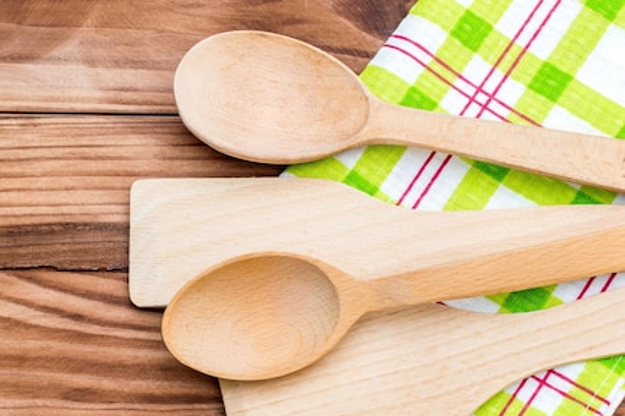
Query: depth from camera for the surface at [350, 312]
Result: Somewhere near 68.4 cm.
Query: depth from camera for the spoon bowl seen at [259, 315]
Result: Somewhere near 69.7 cm.
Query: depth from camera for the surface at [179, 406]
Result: Somewhere near 70.6 cm.
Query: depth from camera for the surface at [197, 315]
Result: Somewhere near 69.3 cm.
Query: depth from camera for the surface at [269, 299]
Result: Somewhere near 69.7 cm.
